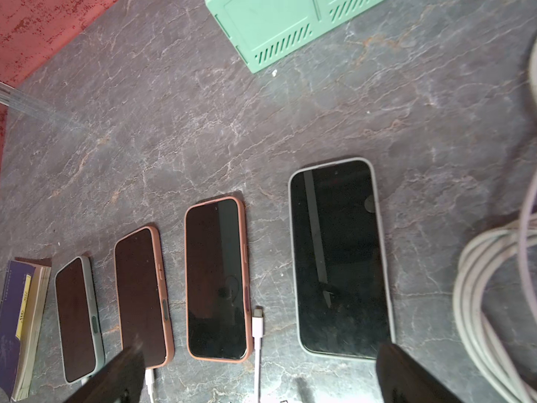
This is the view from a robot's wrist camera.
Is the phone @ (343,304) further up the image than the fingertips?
Yes.
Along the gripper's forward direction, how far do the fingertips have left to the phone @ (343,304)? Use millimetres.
That'd be 90 mm.
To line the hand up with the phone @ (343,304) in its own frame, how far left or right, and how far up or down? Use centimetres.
Move 6.9 cm right and 6.0 cm down.
